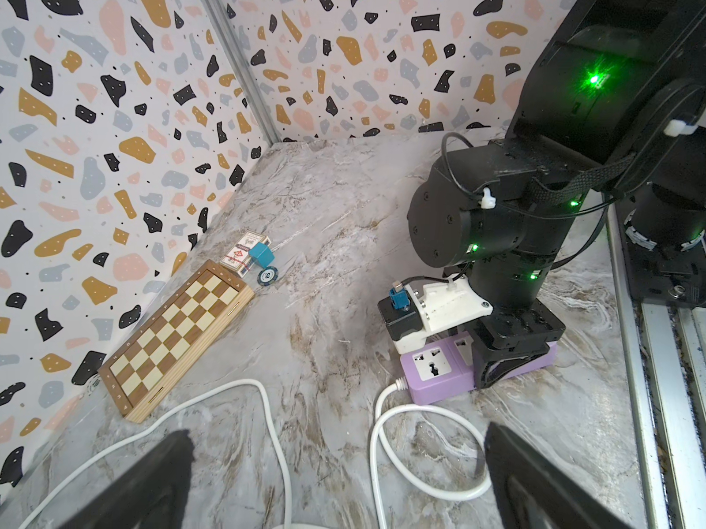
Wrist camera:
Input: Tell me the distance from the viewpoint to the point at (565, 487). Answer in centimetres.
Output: 6.7 centimetres
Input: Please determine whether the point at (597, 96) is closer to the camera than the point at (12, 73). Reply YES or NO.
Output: YES
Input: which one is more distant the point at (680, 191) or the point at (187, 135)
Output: The point at (187, 135)
